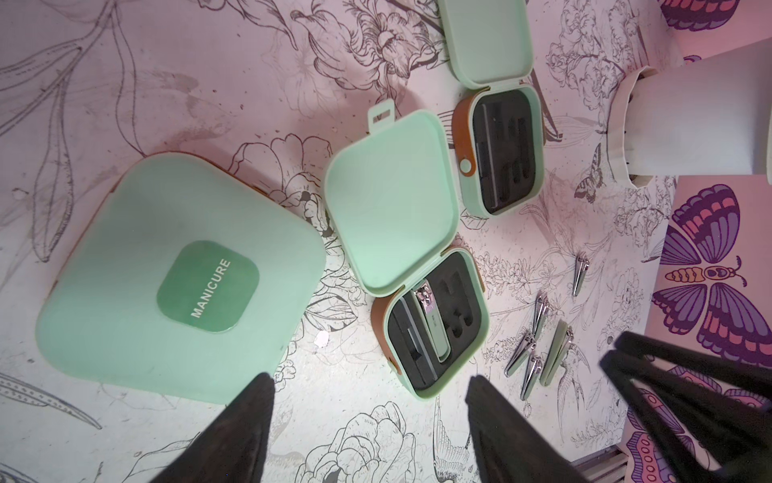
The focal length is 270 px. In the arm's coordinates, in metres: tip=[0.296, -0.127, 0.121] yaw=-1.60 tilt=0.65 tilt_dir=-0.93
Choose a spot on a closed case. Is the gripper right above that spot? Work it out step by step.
Closed case: pixel (179, 284)
Going straight down, the gripper lands at: (304, 315)
Offset right in the picture: about -0.061 m
Offset up in the picture: about 0.026 m
Picture right, in the arm's axes = (cos(yaw), sin(yaw)) = (cos(-1.60), sin(-1.60)) = (-0.029, -1.000)
Picture up, in the arm's axes = (-sin(yaw), cos(yaw)) = (1.000, -0.029)
Move = offset right * picture right + offset up * picture up = -0.061 * (-0.029, -1.000) + 0.026 * (1.000, -0.029) = (0.028, 0.060) m
New position = tip + move = (0.296, -0.127) + (0.028, 0.060) = (0.324, -0.067) m
Distance to move = sqrt(0.028^2 + 0.060^2) = 0.066 m
Lined up (within 0.02 m)? 0.066 >= 0.02, so no
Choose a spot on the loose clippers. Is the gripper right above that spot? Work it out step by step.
Loose clippers: pixel (541, 309)
Going straight down, the gripper lands at: (304, 315)
Offset right in the picture: about 0.309 m
Offset up in the picture: about -0.057 m (measured in the arm's xy plane; from this camera angle, the point appears above the landing spot)
Picture right, in the arm's axes = (cos(yaw), sin(yaw)) = (cos(-1.60), sin(-1.60)) = (-0.029, -1.000)
Picture up, in the arm's axes = (-sin(yaw), cos(yaw)) = (1.000, -0.029)
Move = offset right * picture right + offset up * picture up = 0.309 * (-0.029, -1.000) + (-0.057) * (1.000, -0.029) = (-0.066, -0.307) m
New position = tip + move = (0.296, -0.127) + (-0.066, -0.307) = (0.230, -0.434) m
Distance to move = sqrt((-0.066)^2 + (-0.307)^2) = 0.314 m
Lined up (within 0.02 m)? 0.314 >= 0.02, so no
